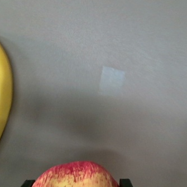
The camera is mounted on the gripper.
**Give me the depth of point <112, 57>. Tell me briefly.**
Around 237 millimeters.

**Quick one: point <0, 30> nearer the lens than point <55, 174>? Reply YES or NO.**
NO

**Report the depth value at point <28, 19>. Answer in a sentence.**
The depth is 237 millimeters.

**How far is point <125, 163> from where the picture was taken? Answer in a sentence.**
It's roughly 243 millimeters from the lens.

